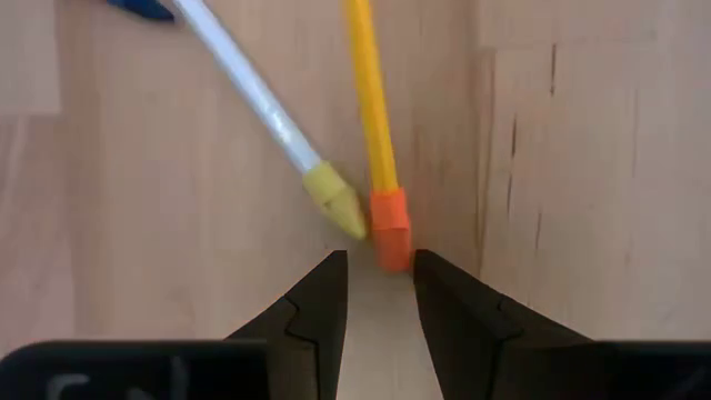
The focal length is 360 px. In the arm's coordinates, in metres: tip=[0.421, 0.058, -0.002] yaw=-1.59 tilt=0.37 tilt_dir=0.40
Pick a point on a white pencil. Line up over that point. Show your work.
White pencil: at (258, 98)
Where the gripper would land: (389, 262)
Offset right in the picture ≈ -0.040 m
Offset up in the picture ≈ 0.049 m
Picture right, in the arm's axes = (cos(yaw), sin(yaw)) = (cos(-1.59), sin(-1.59)) = (-0.019, -1.000)
Picture up, in the arm's axes = (-sin(yaw), cos(yaw)) = (1.000, -0.019)
Move = offset right × picture right + offset up × picture up = -0.040 × (-0.019, -1.000) + 0.049 × (1.000, -0.019) = (0.050, 0.039) m
Goal = tip + move = (0.421, 0.058) + (0.050, 0.039) = (0.471, 0.097) m
Length of the move = √(0.050² + 0.039²) = 0.063 m
Lined up already (within 0.02 m)? 0.063 ≥ 0.02, so no
